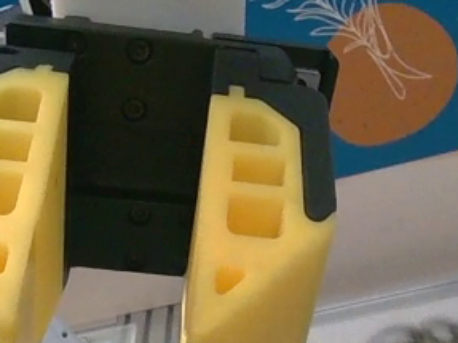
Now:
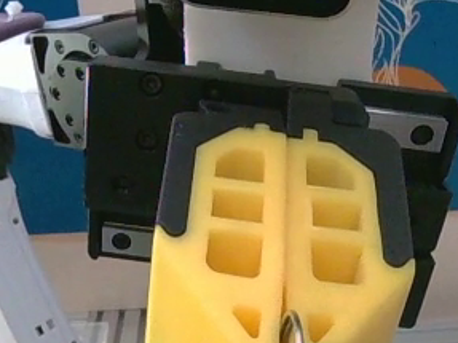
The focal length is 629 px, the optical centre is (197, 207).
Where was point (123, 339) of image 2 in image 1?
[152, 338]
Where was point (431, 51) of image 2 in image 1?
out of view
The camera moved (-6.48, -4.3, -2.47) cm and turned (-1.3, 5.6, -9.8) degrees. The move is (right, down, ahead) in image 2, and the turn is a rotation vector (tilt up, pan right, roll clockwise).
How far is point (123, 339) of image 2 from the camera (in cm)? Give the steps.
In image 1: (152, 338)
Lens distortion: small
Corrected for the turn = (152, 338) rotated by (1.3, -5.6, 9.8) degrees = (69, 310)
Shift in x = 69 − 123 = -54 px
Pixels from centre = 69 − 197 = -128 px
Depth = (focal length × move right − pixels from centre × move ahead) ÷ shift = (629 × (-6.48) − (-128) × (-2.47)) ÷ (-54) = (-4075.92 − 316.16) ÷ (-54) = -4392.08 ÷ (-54) = 81.3 cm
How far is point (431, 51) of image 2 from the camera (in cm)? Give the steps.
In image 1: out of view, so can't triangulate
Estimated depth ≈ 70.2 cm
